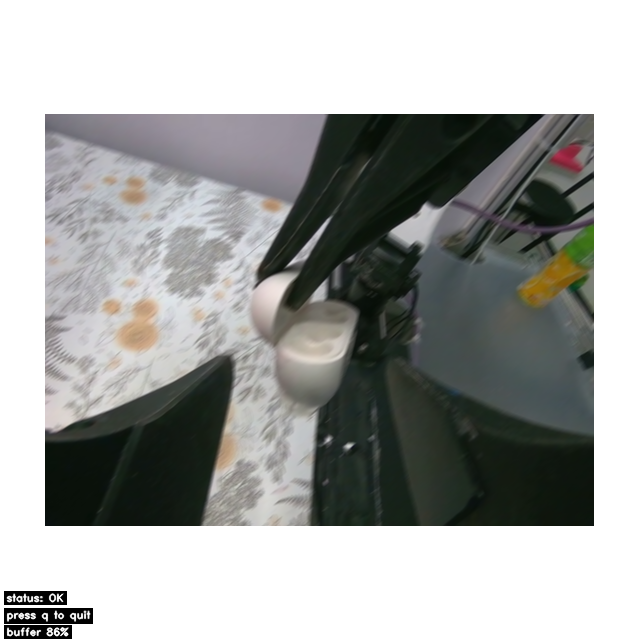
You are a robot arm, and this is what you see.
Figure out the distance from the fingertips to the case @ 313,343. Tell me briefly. Approximately 1.3 inches.
